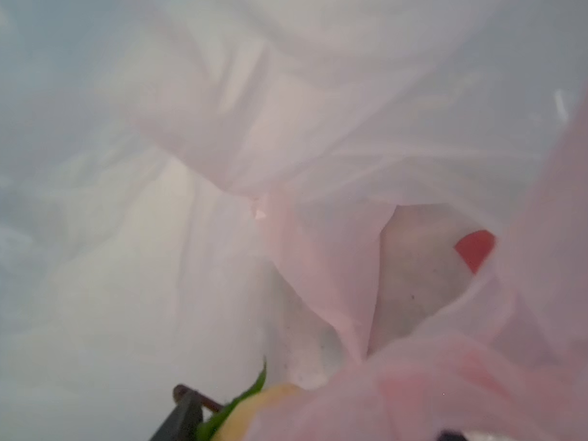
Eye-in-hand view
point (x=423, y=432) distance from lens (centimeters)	7.3
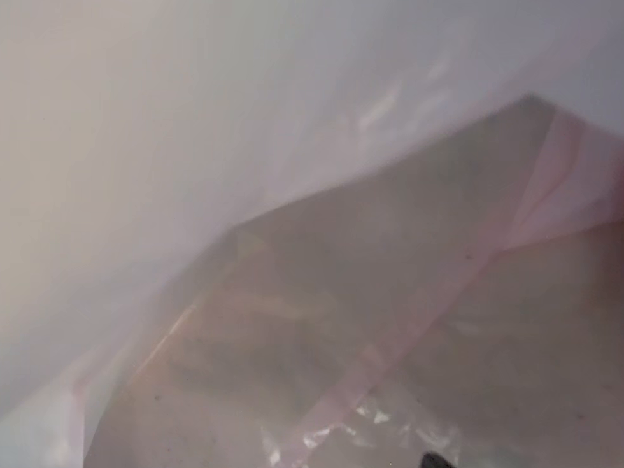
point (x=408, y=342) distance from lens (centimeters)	14.8
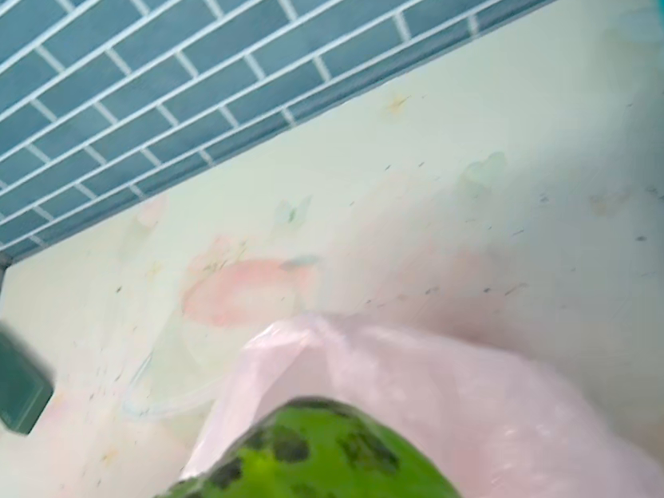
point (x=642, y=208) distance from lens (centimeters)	44.1
